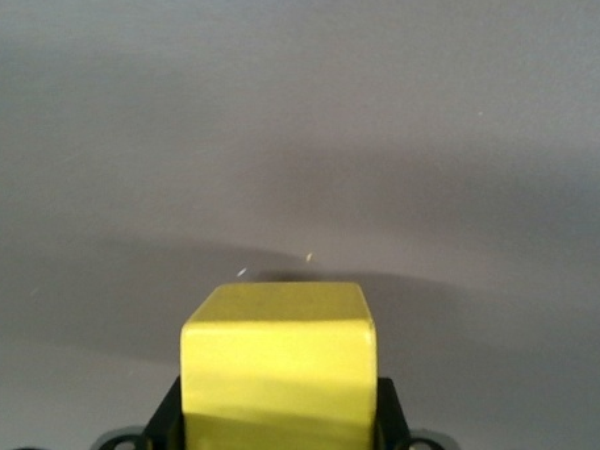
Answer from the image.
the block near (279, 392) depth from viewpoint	13.3 centimetres
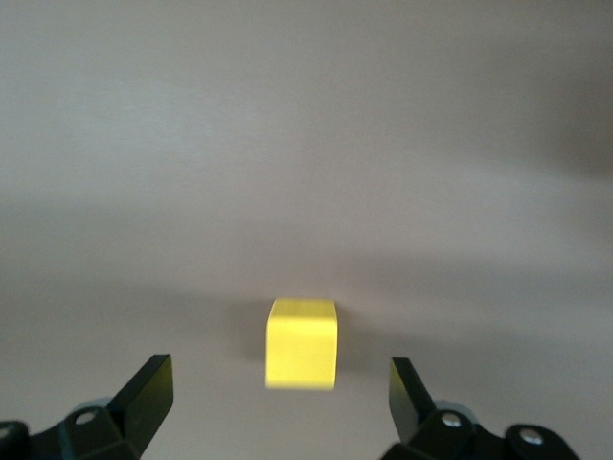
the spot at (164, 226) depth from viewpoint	30.1 centimetres
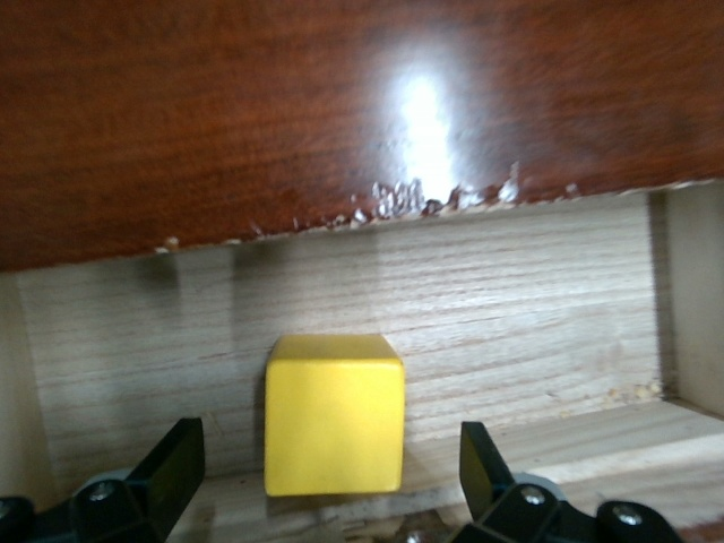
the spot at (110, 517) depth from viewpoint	9.8 centimetres
